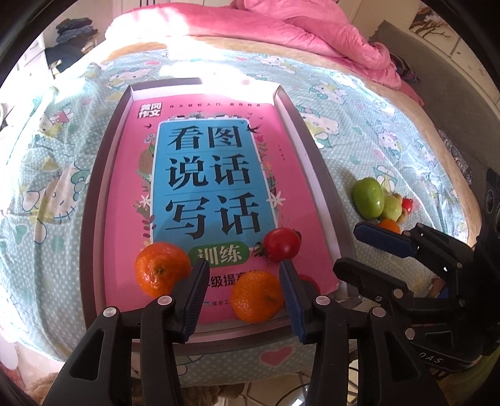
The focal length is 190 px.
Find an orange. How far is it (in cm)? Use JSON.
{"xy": [255, 297], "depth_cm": 11.4}
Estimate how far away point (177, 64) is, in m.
0.280
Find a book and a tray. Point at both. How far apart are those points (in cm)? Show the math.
Book: pixel (212, 194), depth ≈ 17.3 cm
Tray: pixel (94, 219), depth ≈ 12.7 cm
Difference across the image ≈ 10.2 cm
Depth difference = 17.3 − 12.7 = 4.6 cm
Distance = √(difference across the image² + depth difference²) = √(10.2² + 4.6²) = 11.2 cm
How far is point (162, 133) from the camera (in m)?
0.192
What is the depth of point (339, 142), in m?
0.262
